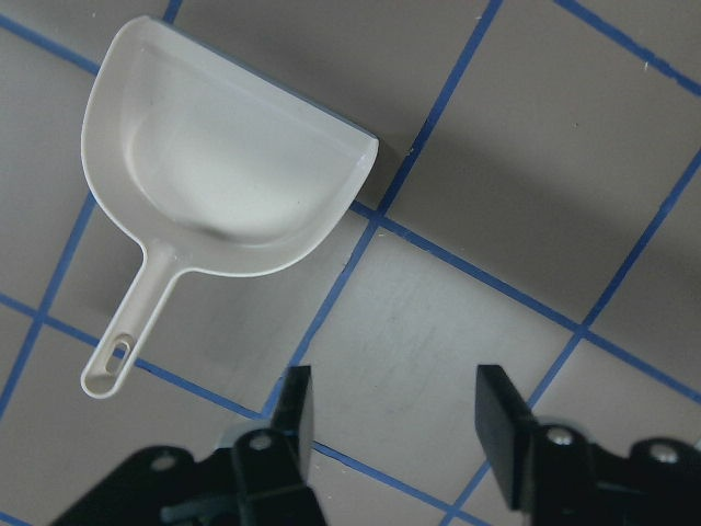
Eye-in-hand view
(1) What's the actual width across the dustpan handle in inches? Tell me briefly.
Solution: I'd estimate 1.2 in.
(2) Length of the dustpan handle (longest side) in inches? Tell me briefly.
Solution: Roughly 5.4 in.
